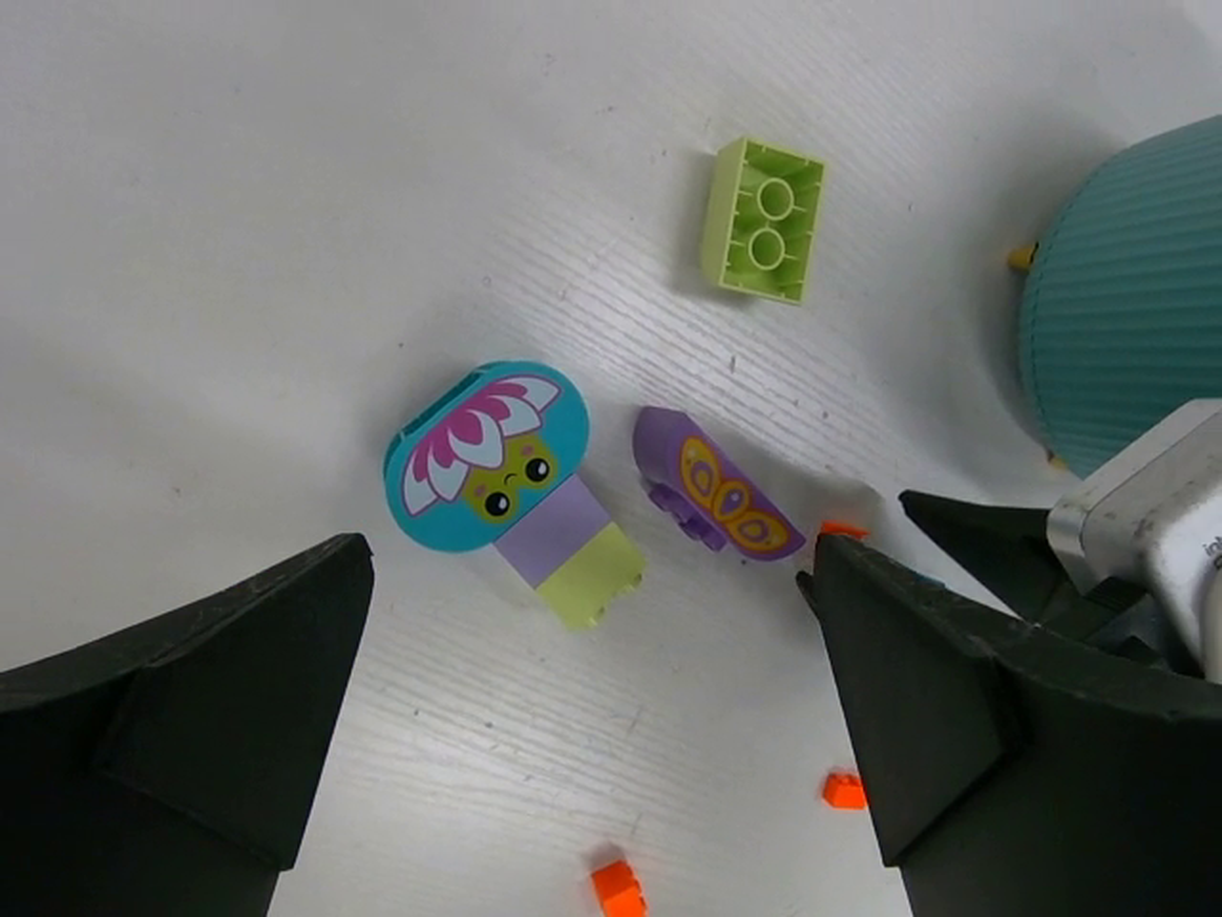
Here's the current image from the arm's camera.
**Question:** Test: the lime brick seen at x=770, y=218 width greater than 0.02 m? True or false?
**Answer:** true

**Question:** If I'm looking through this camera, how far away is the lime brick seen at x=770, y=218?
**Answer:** 241 mm

